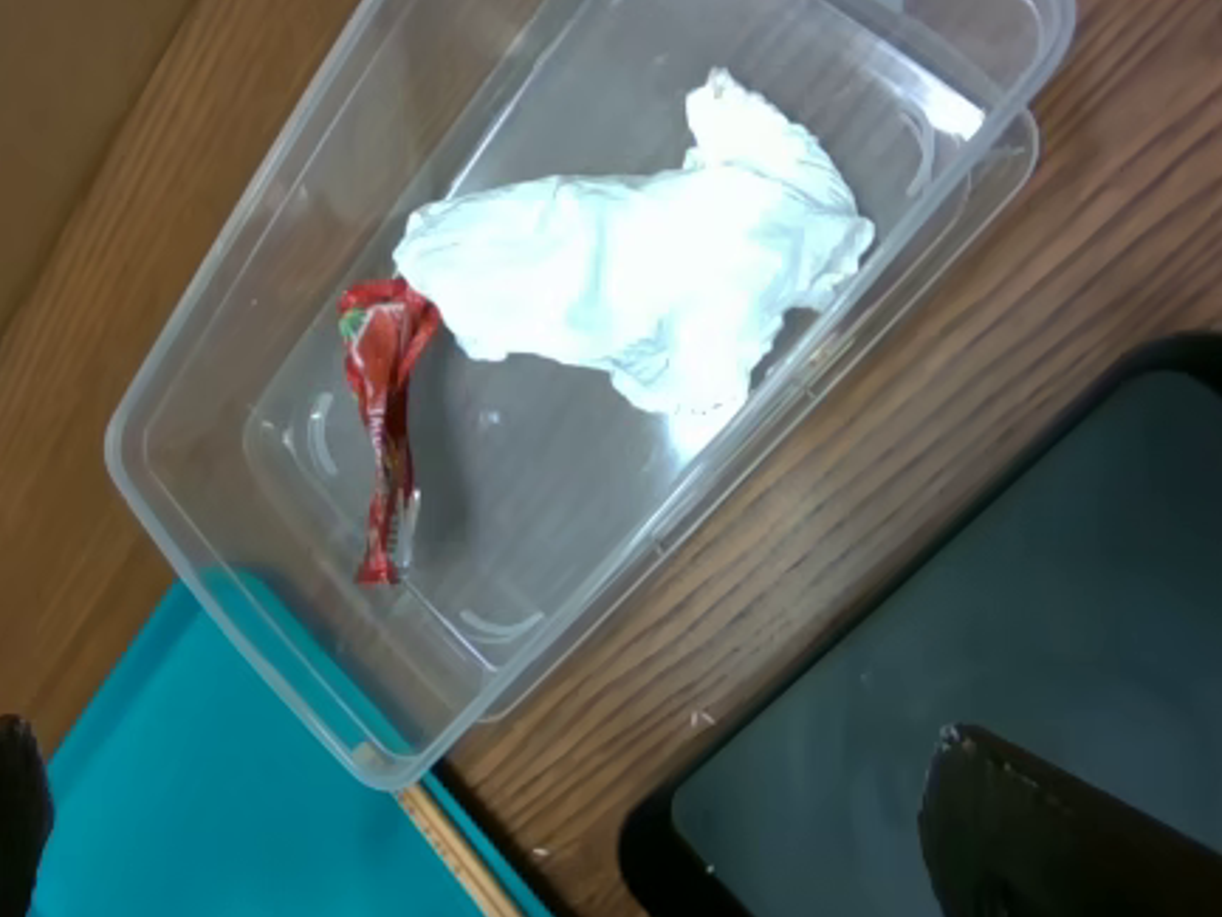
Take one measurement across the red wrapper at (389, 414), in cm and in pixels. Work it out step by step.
True size: about 13.1 cm
Opposite edges: (389, 280), (389, 582)
Apparent size = 582 - 280 = 302 px
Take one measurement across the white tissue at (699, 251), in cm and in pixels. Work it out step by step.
True size: about 15.7 cm
Opposite edges: (474, 357), (845, 184)
Apparent size = sqrt((845 - 474)^2 + (357 - 184)^2) = 409 px
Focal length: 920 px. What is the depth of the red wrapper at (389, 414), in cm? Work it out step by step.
Distance from the camera = focal length * true size / apparent size = 920 * 13.1 / 302 = 39.9 cm
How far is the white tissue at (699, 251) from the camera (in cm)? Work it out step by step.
Distance from the camera = focal length * true size / apparent size = 920 * 15.7 / 409 = 35.3 cm
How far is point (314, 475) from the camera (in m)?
0.446
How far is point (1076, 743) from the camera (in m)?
0.310
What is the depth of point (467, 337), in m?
0.384
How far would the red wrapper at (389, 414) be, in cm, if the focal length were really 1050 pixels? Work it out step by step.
Distance from the camera = focal length * true size / apparent size = 1050 * 13.1 / 302 = 45.5 cm
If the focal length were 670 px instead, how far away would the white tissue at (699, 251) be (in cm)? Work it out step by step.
Distance from the camera = focal length * true size / apparent size = 670 * 15.7 / 409 = 25.7 cm
